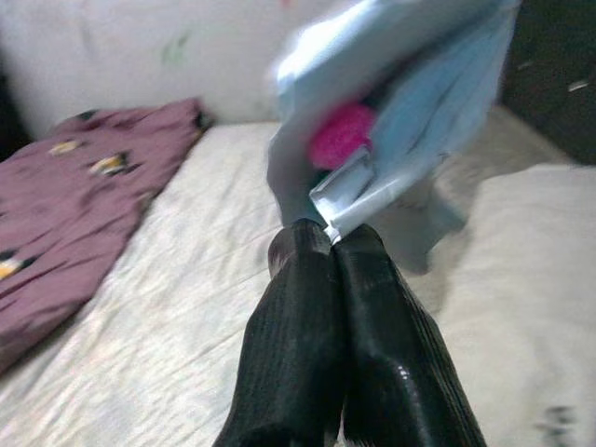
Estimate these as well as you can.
The light blue packet at 401,112: less than 0.05 meters from camera?
=> No
closest to cam between point 170,184 and point 291,102? Reply in plain English.
=> Looks like point 291,102.
Roughly how far is point 120,411 from the light blue packet at 401,112 in the actual scene? [meters] Reply in plain English.
=> I get 0.564 meters.
Estimate the distance from the camera to point 580,324. [meters] Reply in plain English.
=> Close to 0.358 meters.
